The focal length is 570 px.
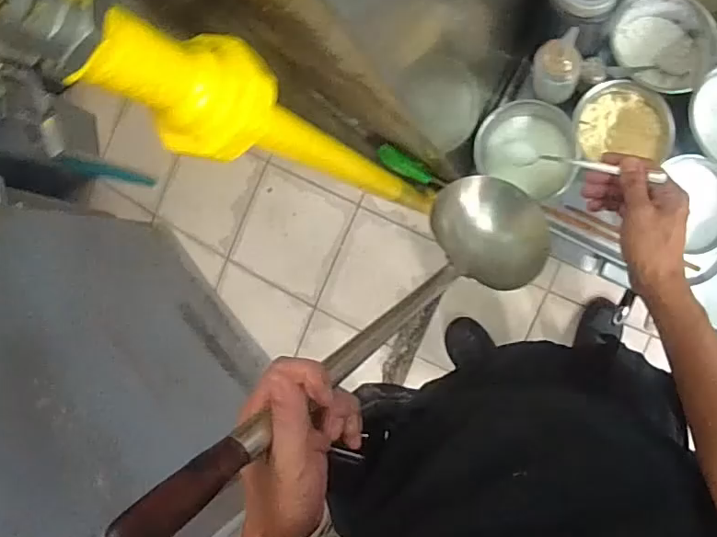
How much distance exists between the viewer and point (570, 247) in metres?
0.704

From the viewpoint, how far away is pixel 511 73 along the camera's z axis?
68.5cm

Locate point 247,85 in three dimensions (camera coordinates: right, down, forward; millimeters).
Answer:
(-51, -78, 238)

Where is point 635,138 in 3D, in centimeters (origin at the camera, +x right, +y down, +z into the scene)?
(33.1, -15.5, 61.4)

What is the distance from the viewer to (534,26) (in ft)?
2.101

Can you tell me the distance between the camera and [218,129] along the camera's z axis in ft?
0.793

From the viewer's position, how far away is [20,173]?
57.95 inches

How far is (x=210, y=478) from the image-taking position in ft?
0.997

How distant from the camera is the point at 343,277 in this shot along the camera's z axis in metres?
1.519

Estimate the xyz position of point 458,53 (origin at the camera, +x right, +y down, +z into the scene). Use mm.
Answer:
(114, -255, 631)

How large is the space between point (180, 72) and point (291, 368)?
0.210m

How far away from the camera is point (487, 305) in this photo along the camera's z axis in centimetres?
143.6

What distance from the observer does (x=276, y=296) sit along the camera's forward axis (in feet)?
5.273

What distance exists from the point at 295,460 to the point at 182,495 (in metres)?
0.075
